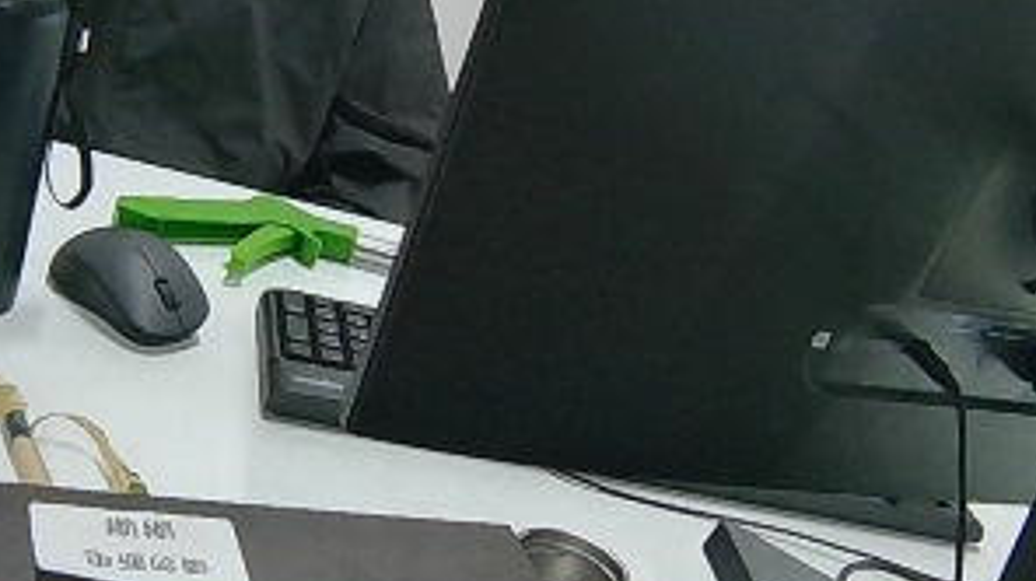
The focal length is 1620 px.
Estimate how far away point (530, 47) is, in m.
0.535
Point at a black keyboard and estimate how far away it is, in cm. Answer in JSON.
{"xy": [316, 334], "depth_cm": 94.3}
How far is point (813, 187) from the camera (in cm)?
59.4
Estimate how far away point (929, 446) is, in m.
0.686
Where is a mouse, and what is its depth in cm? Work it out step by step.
Position in the image: (120, 278)
Opposite edges: (74, 239), (196, 326)
Size in pixels = √((196 − 74)² + (326 − 239)²) = 150 px
True size ≈ 9.0 cm
Depth = focal length × true size ÷ size in pixels = 1620 × 9.0 ÷ 150 = 97.2 cm
